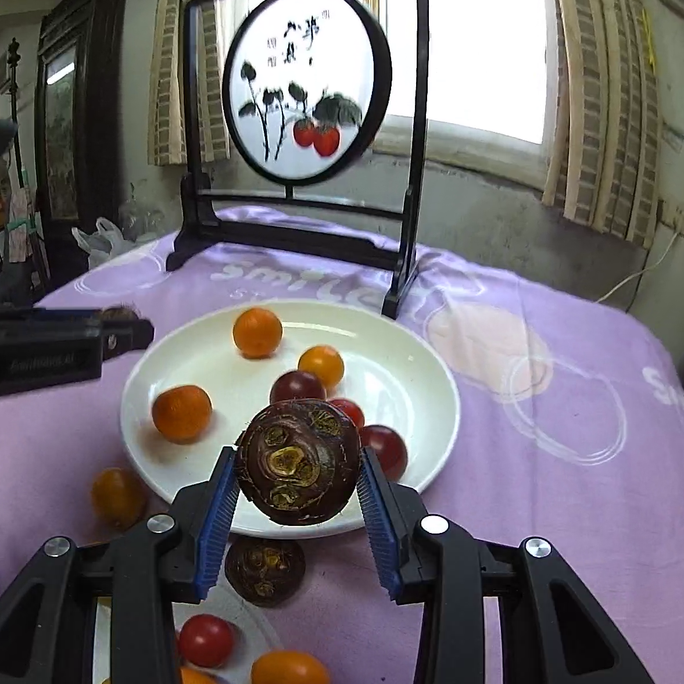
After applying np.flipud to the image, which would appear lower, the orange fruit @ (256, 330) or the red tomato @ (208, 640)?
Answer: the orange fruit
Which direction, right or left, would you tug the red tomato @ (208, 640) to get it farther from the middle of the image?
Answer: left
Would the red tomato @ (208, 640) need a longer hook than the orange fruit @ (256, 330) to pull it in to the camera?
Answer: no
Would an on-camera flash light the red tomato @ (208, 640) more strongly than the orange fruit @ (256, 330)?
Answer: yes
